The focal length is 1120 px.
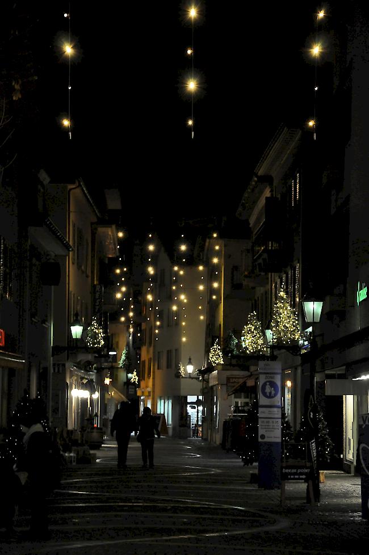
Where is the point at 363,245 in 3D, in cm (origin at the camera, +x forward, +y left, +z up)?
(2908, -463, 83)

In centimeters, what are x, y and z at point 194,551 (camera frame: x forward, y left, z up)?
(1334, -12, -326)

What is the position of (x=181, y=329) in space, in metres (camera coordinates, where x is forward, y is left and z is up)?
(77.94, 0.22, -3.61)

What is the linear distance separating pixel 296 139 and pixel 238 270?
23.5 m

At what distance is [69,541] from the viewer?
14.2 metres

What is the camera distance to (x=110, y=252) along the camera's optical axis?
2758 inches

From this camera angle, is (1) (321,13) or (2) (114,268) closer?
(1) (321,13)

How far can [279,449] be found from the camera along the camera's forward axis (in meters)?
24.2

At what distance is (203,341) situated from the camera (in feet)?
255

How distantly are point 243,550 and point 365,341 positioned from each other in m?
13.2

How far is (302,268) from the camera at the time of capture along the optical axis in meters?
38.5

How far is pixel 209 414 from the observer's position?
6775cm

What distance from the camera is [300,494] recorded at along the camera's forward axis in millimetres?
23500

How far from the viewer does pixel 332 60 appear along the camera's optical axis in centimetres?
3481

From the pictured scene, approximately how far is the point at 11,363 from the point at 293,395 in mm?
16006

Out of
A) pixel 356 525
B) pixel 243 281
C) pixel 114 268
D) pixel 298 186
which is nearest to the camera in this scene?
pixel 356 525

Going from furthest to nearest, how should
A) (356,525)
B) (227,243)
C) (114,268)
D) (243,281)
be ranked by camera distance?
(114,268) > (227,243) > (243,281) > (356,525)

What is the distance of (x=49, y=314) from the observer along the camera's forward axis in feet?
132

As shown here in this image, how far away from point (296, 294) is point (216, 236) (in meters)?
27.2

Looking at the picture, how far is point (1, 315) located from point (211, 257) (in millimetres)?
44624

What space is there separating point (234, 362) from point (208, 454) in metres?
12.3

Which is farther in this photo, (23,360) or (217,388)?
(217,388)

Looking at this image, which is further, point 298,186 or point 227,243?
point 227,243
